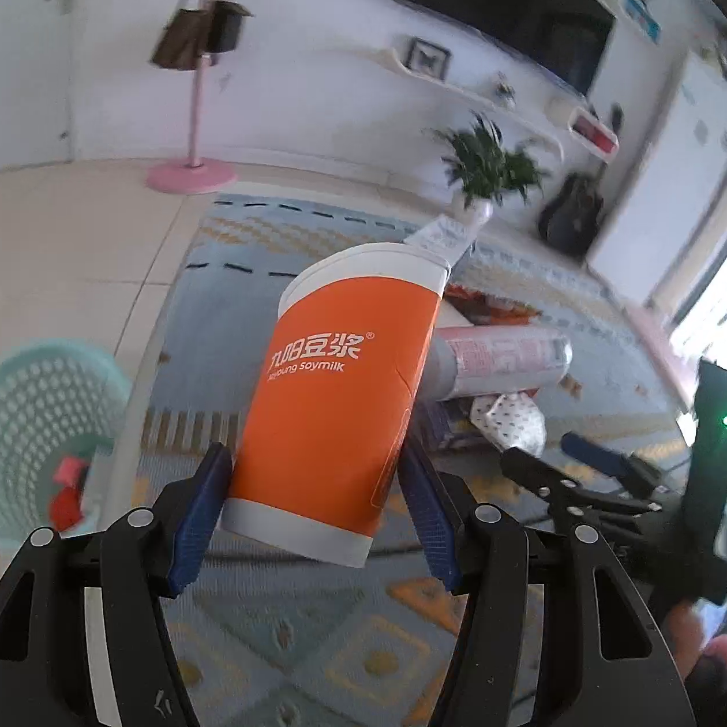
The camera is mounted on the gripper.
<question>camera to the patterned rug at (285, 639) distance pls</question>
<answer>I'd estimate 134 mm.</answer>
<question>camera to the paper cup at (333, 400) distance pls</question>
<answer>I'd estimate 106 mm.</answer>
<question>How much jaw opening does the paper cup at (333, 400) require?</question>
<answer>I'd say 53 mm.</answer>
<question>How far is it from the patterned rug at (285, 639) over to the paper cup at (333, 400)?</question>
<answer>It's about 130 mm.</answer>
